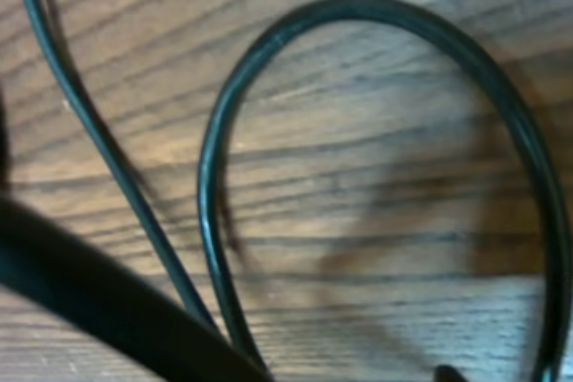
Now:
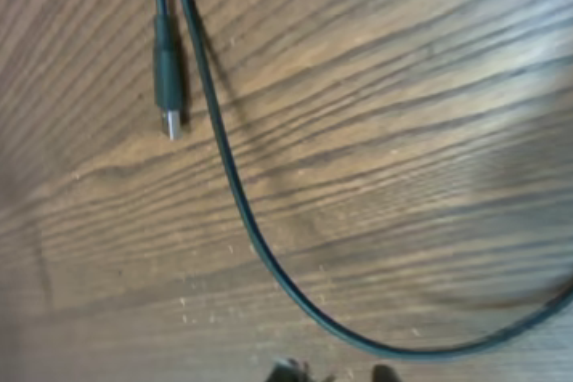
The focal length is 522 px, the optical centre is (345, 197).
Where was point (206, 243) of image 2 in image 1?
[11, 346]
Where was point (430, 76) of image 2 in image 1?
[331, 214]
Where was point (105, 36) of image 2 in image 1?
out of view
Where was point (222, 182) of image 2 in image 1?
hidden
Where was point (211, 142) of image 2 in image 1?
hidden
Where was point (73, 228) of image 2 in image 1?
out of view
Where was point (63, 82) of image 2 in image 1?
out of view
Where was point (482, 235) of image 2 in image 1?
out of view
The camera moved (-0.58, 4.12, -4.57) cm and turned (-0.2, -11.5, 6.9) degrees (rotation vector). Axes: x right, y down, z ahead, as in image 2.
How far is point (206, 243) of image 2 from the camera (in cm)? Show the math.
Same point in image 1: (11, 346)
Lens distortion: small
Without the rotation = (11, 346) rotated by (0.2, 11.5, -6.9) degrees = (161, 360)
Parallax in y = 360 - 243 = 117 px
Pixels from centre = 360 - 197 = 163 px
Depth = (focal length × move down - pixels from centre × move ahead) / parallax = (522 × 4.12 - 163 × (-4.57)) / 117 = (2150.64 - (-744.91)) / 117 = 2895.55 / 117 = 24.7 cm
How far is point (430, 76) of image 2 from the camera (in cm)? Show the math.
Same point in image 1: (331, 214)
Lens distortion: small
Without the rotation = (331, 214) rotated by (0.2, 11.5, -6.9) degrees = (439, 208)
Parallax in y = 208 - 76 = 132 px
Pixels from centre = 208 - 197 = 11 px
Depth = (focal length × move down - pixels from centre × move ahead) / parallax = (522 × 4.12 - 11 × (-4.57)) / 132 = (2150.64 - (-50.27)) / 132 = 2200.91 / 132 = 16.7 cm
